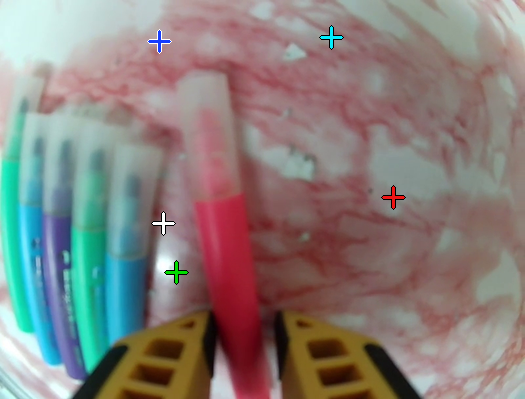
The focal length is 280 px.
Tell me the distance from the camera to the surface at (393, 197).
8.4 cm

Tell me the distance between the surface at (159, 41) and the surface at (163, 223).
6.3 cm

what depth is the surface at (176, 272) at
9.2 cm

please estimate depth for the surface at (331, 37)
7.8 cm

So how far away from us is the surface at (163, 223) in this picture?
9.0 cm

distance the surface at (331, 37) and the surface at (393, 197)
5.9 cm

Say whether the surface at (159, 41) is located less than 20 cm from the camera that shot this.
Yes

